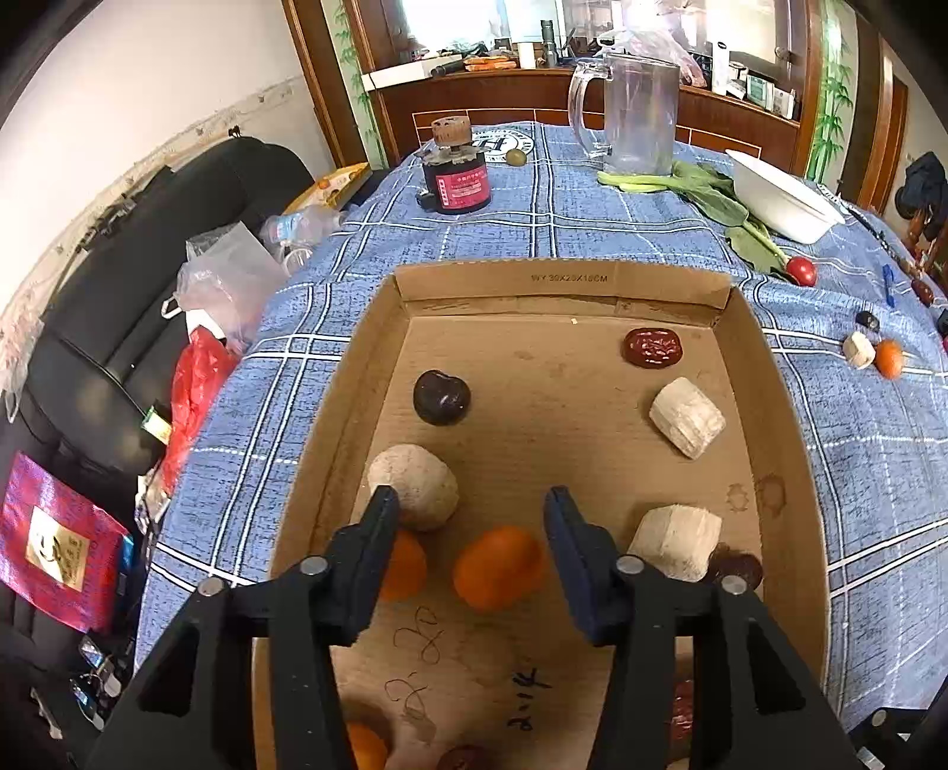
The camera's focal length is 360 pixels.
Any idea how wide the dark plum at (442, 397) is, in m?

About 0.028 metres

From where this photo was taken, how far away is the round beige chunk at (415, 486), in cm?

About 12.9 centimetres

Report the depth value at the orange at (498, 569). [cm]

About 11.2 centimetres

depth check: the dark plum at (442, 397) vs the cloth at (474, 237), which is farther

The cloth

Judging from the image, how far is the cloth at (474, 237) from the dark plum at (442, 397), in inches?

About 6.5 inches

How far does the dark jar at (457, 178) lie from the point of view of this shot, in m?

About 0.274 metres

